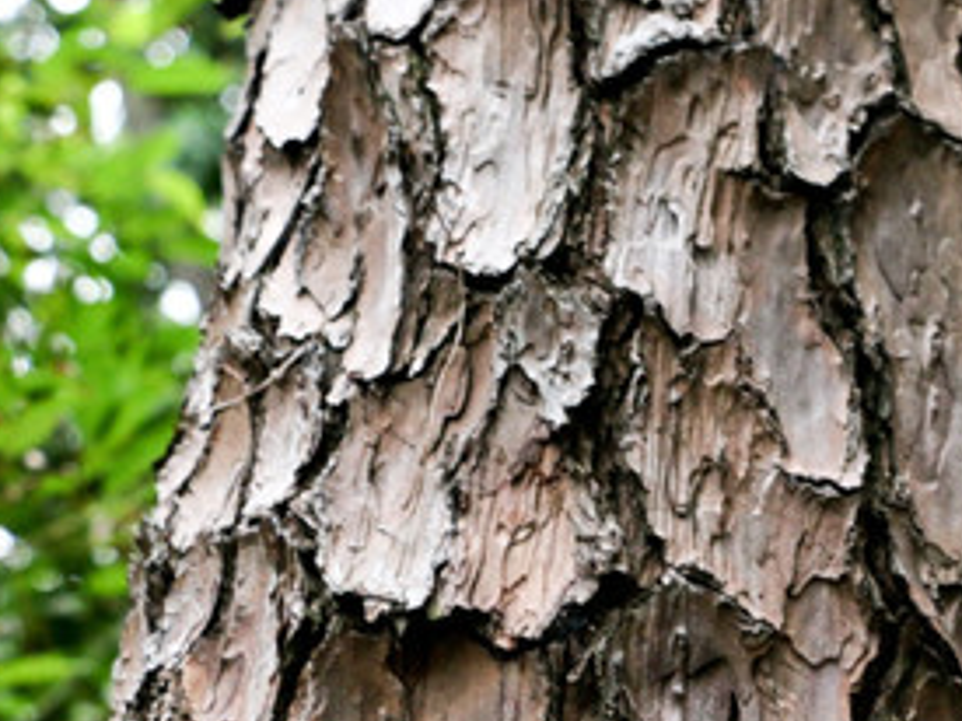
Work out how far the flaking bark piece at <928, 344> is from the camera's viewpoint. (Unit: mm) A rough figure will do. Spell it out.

eight hundred eighty-six millimetres

